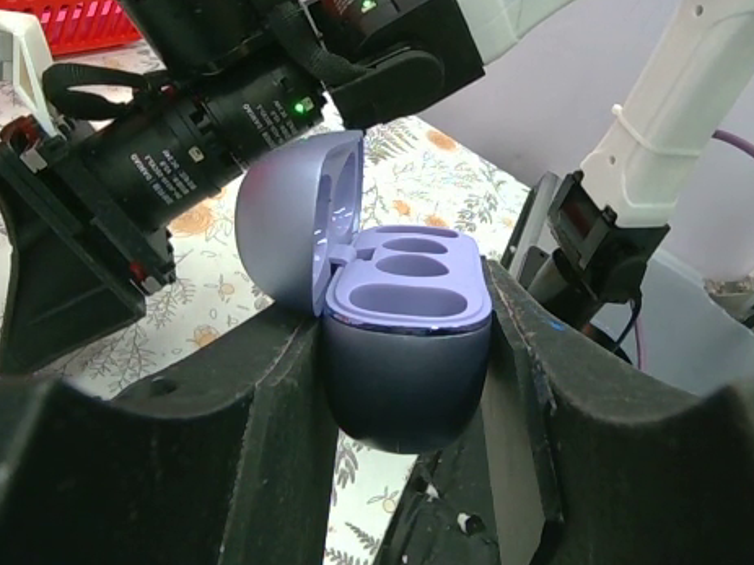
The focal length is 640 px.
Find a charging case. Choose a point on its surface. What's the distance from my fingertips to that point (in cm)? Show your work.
Where the fingertips would meet: pixel (411, 270), depth ≈ 14.9 cm
Charging case: pixel (399, 297), depth ≈ 10.5 cm
Forward = object depth - fingertip depth = 10.5 - 14.9 = -4.4 cm
Right of the fingertips ≈ -0.1 cm
Down from the fingertips ≈ -0.1 cm
Straight-line distance = sqrt(forward^2 + right^2 + down^2) = sqrt((-4.4)^2 + (-0.1)^2 + (-0.1)^2) = 4.4 cm
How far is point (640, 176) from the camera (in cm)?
45.2
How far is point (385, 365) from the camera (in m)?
0.093
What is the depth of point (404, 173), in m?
0.676
